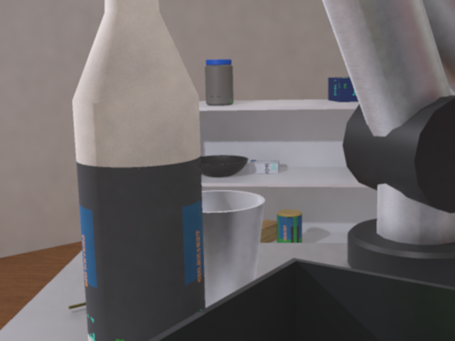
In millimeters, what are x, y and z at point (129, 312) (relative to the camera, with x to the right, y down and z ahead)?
(-57, 83, 357)

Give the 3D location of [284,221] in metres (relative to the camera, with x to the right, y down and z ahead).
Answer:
(0.166, 0.147, 1.775)

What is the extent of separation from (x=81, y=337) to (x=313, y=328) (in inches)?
7.21

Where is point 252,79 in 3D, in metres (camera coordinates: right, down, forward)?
(0.168, -0.608, 4.077)

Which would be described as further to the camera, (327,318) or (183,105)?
(327,318)

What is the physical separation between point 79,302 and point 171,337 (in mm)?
261

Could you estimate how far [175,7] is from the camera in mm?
3654

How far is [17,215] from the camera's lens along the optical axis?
127.32 inches

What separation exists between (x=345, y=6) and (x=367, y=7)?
1.8 centimetres

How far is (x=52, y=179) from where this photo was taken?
332.7 cm

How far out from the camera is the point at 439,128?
0.526 m

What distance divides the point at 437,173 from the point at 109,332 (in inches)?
12.54

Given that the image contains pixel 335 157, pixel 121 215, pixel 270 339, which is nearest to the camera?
pixel 121 215

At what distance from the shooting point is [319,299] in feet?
1.321

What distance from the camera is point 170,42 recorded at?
36.0 cm

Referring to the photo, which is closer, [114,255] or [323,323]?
[114,255]

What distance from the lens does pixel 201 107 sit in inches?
66.64

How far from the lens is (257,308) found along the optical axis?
14.62 inches

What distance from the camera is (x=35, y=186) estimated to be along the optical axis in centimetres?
327.5

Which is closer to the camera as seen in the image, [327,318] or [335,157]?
[327,318]

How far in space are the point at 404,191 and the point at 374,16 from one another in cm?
16.0

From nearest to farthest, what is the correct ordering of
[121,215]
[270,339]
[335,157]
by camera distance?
[121,215], [270,339], [335,157]

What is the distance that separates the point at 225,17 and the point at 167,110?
3660 mm
